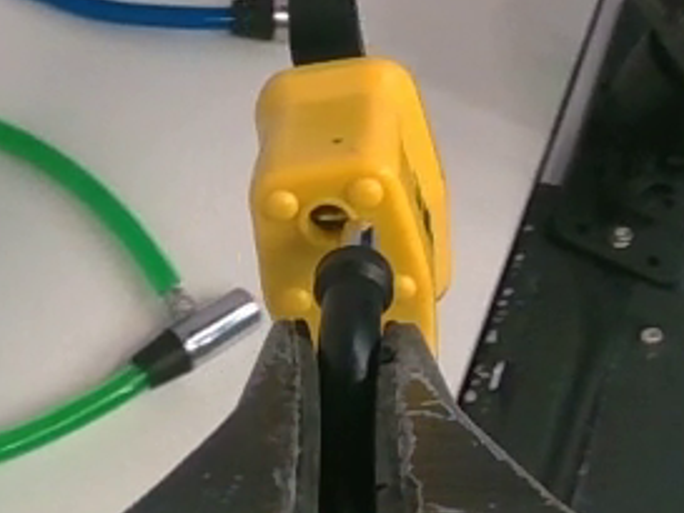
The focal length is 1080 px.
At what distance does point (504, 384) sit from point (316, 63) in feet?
1.140

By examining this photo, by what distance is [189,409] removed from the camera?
1.536 ft

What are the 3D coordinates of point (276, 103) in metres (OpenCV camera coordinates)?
(-0.010, -0.024, 0.169)

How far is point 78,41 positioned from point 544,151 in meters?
0.251

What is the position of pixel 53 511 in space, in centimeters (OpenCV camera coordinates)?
(-11.5, 10.2, 43.7)

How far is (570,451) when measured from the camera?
19.41 inches

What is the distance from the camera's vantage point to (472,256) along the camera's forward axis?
0.535 m

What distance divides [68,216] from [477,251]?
19.8cm

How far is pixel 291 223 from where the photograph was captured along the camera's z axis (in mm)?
155

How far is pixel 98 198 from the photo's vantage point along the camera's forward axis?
1.626 feet

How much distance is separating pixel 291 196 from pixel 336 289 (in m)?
0.019

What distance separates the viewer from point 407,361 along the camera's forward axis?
12.5 cm

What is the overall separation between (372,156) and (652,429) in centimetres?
39.3

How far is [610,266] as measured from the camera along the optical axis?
1.779 ft

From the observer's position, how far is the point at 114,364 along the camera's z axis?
47.1 cm

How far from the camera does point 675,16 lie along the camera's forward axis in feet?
1.569

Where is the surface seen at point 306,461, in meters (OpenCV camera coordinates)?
(-0.003, 0.018, 0.098)

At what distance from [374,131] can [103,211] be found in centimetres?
35.6
